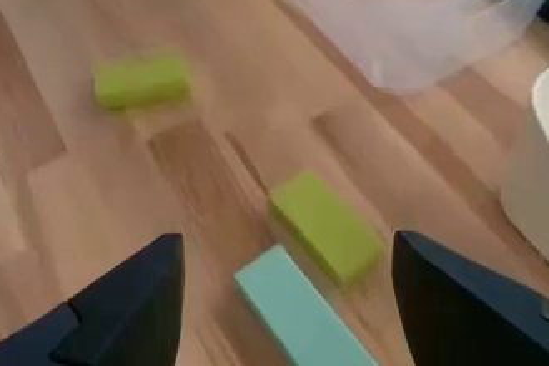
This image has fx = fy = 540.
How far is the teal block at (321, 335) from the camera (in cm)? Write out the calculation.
Real size ≈ 2.9 cm
Edge pixels: (290, 358), (342, 321)
Size in pixels = √((342 − 290)² + (358 − 321)²) = 64 px
Depth = focal length × real size / size in pixels = 540 × 2.9 / 64 = 24.5 cm
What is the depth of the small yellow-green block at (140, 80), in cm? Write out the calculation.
Real size ≈ 6.0 cm
Edge pixels: (96, 88), (186, 72)
Size in pixels = √((186 − 96)² + (88 − 72)²) = 91 px
Depth = focal length × real size / size in pixels = 540 × 6.0 / 91 = 35.6 cm
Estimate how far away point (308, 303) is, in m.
0.26
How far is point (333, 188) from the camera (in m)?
0.31
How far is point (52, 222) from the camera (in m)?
0.32
